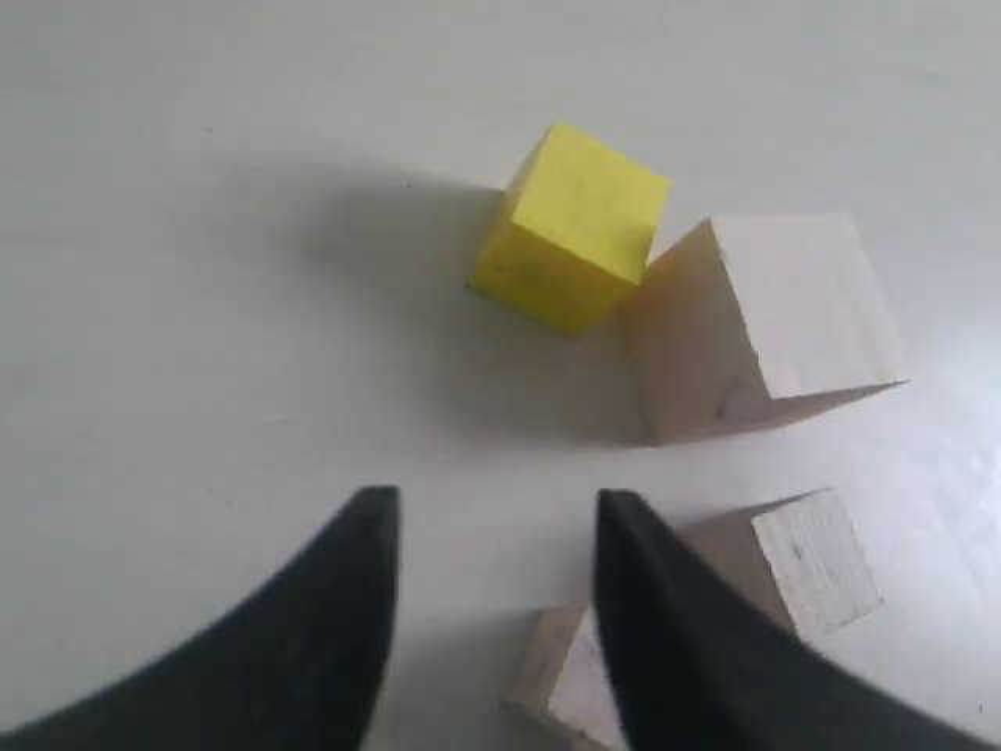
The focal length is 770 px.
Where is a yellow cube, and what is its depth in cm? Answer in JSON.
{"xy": [565, 251], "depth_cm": 31.2}
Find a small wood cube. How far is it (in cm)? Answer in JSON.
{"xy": [790, 556], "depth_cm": 30.7}
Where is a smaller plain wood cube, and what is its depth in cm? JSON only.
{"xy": [759, 327], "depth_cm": 30.6}
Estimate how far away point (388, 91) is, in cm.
38.7
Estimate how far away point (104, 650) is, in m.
0.25
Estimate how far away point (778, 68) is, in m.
0.51
